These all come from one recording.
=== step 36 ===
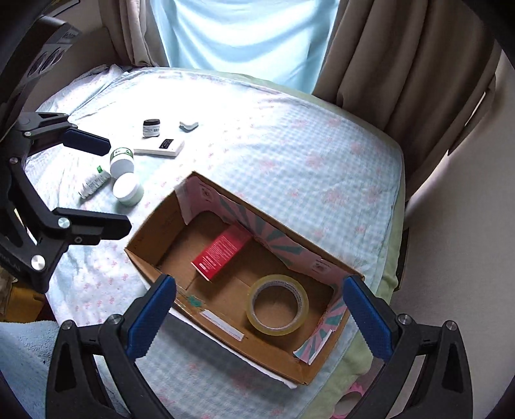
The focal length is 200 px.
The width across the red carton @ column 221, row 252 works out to 43 millimetres.
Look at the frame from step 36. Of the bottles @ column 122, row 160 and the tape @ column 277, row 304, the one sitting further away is the bottles.
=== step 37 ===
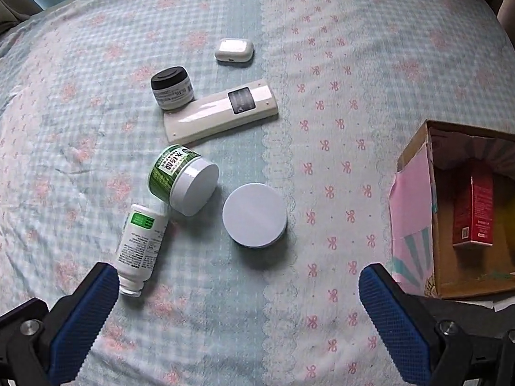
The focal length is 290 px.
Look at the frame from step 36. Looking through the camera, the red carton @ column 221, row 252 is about 308 millimetres away.
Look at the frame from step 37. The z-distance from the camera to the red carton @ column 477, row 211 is 244 millimetres.
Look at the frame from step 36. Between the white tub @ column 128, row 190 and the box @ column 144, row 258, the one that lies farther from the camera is the white tub.
